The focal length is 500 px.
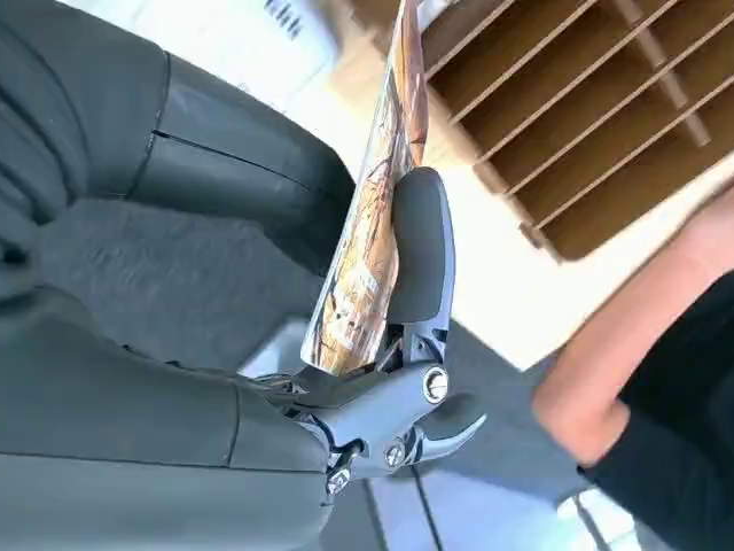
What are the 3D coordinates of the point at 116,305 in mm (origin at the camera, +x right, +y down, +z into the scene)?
(-702, 86, 1412)

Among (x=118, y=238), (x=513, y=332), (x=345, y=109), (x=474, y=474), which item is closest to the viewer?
(x=345, y=109)

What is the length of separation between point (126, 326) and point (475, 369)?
1.247 m

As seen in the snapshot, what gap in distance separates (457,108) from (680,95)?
0.116 metres

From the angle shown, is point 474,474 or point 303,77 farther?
point 474,474

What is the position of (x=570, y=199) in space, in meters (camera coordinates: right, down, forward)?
(0.115, -0.043, 0.276)

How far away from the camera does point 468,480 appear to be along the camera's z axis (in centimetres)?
278.2

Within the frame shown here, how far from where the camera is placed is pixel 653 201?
27.2 centimetres

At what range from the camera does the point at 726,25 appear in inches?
9.90

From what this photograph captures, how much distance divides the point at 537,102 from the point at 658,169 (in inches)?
3.29

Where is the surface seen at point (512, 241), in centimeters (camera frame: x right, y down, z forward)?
(13.6, -3.2, 45.9)

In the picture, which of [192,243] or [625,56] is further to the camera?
[192,243]

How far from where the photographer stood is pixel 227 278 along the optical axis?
56.06 inches

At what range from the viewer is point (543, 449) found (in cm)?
268.6

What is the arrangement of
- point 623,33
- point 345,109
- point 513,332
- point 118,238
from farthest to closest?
1. point 118,238
2. point 513,332
3. point 345,109
4. point 623,33

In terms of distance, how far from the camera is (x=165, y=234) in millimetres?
1285

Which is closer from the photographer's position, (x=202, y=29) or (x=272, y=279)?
(x=202, y=29)

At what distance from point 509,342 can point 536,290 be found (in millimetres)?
85

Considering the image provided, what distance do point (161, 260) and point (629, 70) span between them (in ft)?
4.203

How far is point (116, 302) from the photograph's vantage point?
4.605ft

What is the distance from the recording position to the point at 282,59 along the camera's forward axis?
0.275 metres

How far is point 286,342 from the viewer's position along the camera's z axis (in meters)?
1.617

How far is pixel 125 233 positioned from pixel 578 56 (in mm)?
1233
